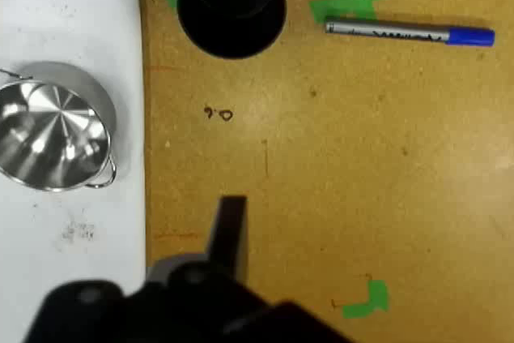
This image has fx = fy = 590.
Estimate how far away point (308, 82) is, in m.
0.615
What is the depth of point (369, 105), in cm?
63.4
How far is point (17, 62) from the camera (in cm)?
57.3
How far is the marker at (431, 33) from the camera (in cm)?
58.3
